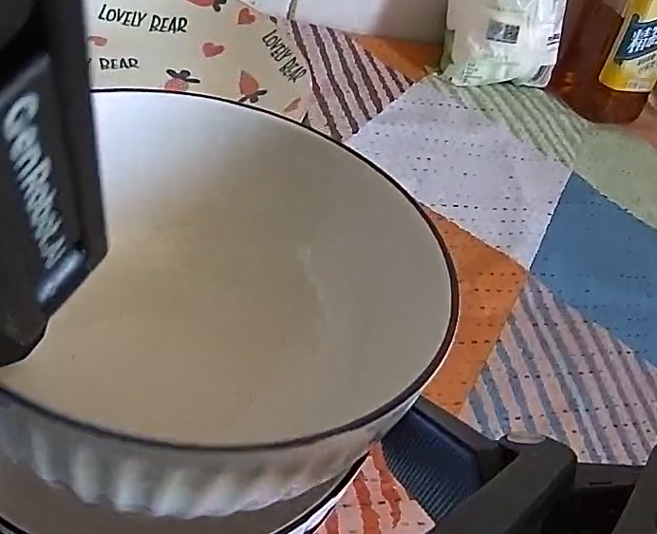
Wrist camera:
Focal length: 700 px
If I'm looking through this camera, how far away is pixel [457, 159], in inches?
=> ~16.5 inches
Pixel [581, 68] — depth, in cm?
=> ~51.1 centimetres
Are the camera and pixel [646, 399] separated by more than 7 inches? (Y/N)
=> Y
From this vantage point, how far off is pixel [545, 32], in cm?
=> ~47.3 centimetres
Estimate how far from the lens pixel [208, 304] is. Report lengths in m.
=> ~0.154 metres
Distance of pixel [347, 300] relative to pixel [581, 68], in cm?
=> ~43.7 centimetres
